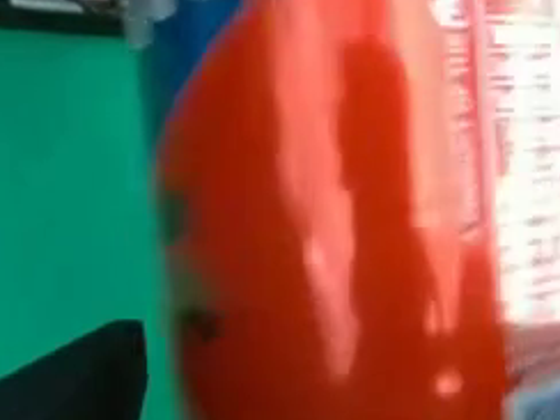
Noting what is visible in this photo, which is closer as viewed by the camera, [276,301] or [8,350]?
[276,301]

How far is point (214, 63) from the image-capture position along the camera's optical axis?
0.283ft

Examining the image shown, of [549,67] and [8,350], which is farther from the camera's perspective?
[8,350]

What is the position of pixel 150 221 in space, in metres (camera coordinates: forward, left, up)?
(0.460, 0.077, -0.007)

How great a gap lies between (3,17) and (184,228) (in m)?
0.490

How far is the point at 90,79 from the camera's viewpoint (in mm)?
530

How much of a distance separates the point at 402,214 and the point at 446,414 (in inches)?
0.92

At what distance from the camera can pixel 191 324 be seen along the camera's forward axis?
0.095 metres

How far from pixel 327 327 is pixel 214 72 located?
32 millimetres

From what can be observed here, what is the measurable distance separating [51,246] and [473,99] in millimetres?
376

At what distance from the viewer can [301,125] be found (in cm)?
8.2

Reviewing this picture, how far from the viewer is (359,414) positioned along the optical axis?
3.30 inches

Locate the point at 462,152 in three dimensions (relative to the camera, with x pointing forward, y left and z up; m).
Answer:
(0.082, -0.020, 0.006)

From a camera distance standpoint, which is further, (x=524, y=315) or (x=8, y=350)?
(x=8, y=350)

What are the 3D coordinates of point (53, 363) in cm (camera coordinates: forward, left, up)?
(8.8, 2.6, -1.8)

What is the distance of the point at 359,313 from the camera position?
83mm

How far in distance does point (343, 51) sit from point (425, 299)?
2.9 cm

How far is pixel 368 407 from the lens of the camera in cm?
8.4

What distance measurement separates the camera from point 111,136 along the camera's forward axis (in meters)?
0.498

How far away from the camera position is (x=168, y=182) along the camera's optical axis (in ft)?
0.309

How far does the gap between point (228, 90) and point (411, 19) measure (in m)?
0.022
